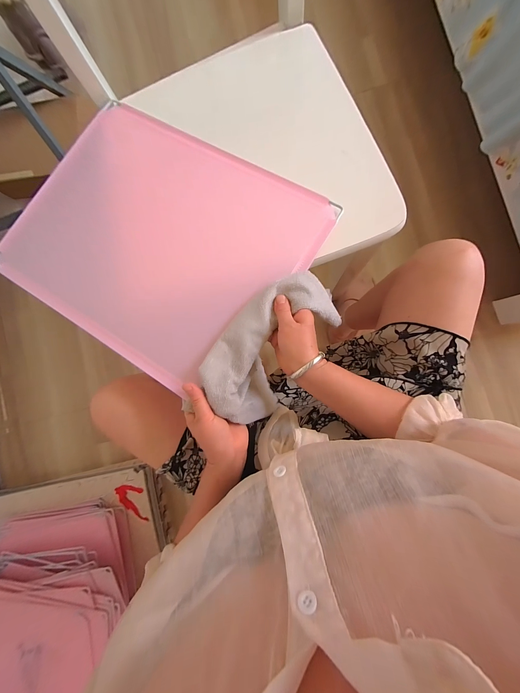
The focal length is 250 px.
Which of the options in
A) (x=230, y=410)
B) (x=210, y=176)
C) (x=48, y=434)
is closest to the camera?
(x=230, y=410)

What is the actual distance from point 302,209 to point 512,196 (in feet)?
2.032

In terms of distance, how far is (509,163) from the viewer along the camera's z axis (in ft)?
1.968

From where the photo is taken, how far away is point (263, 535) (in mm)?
188

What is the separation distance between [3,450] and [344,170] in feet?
4.557

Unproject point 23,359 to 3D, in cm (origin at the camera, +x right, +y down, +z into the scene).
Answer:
(-88.0, 4.8, 91.4)

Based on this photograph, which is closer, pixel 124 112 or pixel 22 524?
pixel 124 112

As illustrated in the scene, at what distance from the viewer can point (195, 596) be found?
176 mm

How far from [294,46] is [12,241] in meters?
0.537

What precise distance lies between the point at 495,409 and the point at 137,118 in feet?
3.639

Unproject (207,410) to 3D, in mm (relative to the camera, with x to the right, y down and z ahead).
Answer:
(-64, 78, 299)

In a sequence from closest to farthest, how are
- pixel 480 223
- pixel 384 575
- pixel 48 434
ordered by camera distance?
pixel 384 575 → pixel 480 223 → pixel 48 434

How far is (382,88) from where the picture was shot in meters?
0.841

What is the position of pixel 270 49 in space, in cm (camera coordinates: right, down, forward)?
(1.7, -47.4, 39.1)

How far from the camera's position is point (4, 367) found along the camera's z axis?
0.956 meters

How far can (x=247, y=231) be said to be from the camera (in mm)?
435

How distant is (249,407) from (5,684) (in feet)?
4.288

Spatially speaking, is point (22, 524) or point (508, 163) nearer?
point (508, 163)

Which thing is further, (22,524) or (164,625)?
(22,524)

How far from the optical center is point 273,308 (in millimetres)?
327

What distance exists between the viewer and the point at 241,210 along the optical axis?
0.421 metres

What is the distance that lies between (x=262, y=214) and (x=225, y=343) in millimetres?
245

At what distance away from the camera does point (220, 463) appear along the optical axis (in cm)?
29.6
